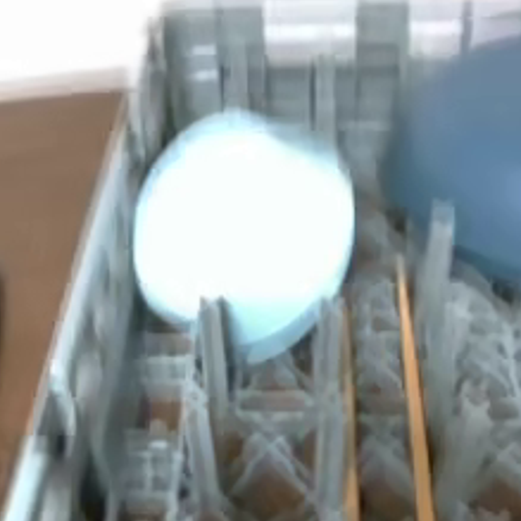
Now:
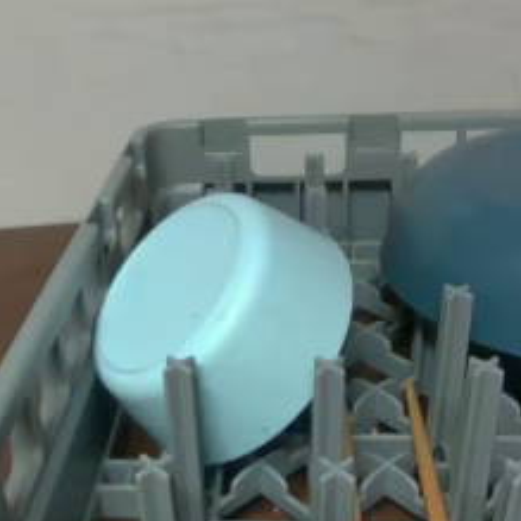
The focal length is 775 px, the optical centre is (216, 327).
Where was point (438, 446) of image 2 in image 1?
[421, 339]
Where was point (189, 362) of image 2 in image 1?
[218, 302]
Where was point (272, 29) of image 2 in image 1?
out of view
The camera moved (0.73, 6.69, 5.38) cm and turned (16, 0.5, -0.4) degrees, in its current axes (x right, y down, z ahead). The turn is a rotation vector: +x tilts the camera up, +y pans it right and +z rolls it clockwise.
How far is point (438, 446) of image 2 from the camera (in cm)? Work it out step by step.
Match in image 1: (421, 339)
Lens distortion: small
Without the rotation = (421, 339) rotated by (-16, -0.5, 0.4) degrees = (422, 563)
Disparity in y = 563 - 446 = 117 px
Pixels from centre = 563 - 327 = 236 px
Depth = (focal length · move down - pixels from centre · move ahead) / disparity = (775 · 6.69 - 236 · 5.38) / 117 = (5184.75 - 1269.68) / 117 = 3915.07 / 117 = 33.5 cm
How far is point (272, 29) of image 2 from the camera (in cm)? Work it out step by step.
Match in image 1: out of view, so can't triangulate
Depth ≈ 54.3 cm
